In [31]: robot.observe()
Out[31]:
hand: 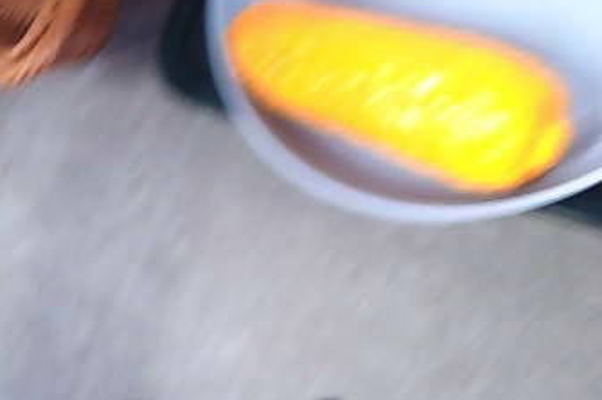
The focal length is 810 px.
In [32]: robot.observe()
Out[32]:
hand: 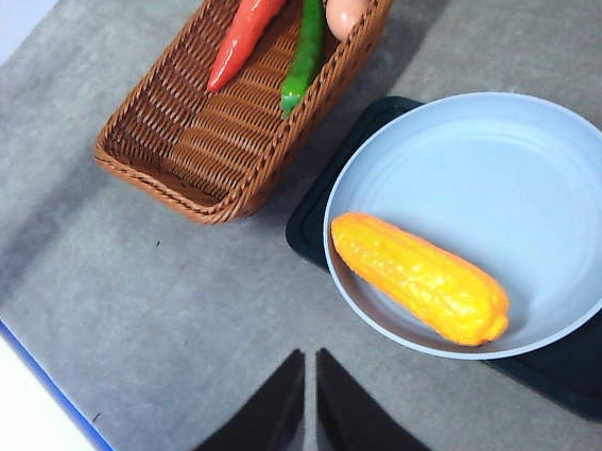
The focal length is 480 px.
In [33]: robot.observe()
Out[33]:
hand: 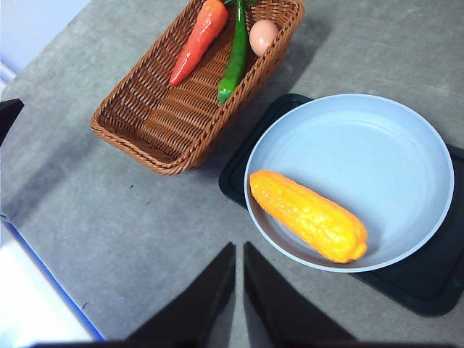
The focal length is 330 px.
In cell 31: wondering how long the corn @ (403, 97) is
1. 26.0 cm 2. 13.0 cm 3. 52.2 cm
2.
